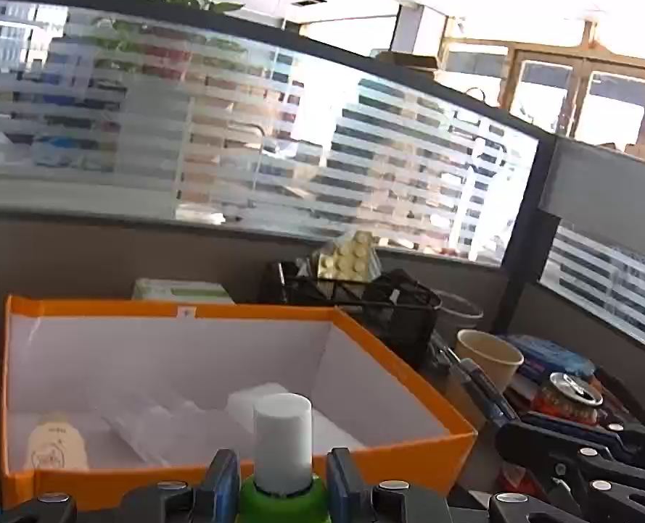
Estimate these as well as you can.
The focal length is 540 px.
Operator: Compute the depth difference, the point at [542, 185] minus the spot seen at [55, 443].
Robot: Approximately 46.5 cm
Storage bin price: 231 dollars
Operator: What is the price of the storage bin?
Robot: 231 dollars
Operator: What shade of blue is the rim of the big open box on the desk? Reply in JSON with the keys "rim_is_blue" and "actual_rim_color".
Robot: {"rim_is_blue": false, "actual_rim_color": "orange"}
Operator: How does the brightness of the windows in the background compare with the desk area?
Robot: The windows are very bright and washed out, while the desk area is darker.
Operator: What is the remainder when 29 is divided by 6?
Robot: The remainder is 5, because 6 times 4 is 24 and 29 minus 24 is 5.
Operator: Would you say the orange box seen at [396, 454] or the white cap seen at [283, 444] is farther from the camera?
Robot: The orange box
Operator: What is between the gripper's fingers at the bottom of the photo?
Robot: A green bottle with a white cap
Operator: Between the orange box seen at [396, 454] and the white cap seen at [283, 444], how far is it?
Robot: Approximately 19.6 cm
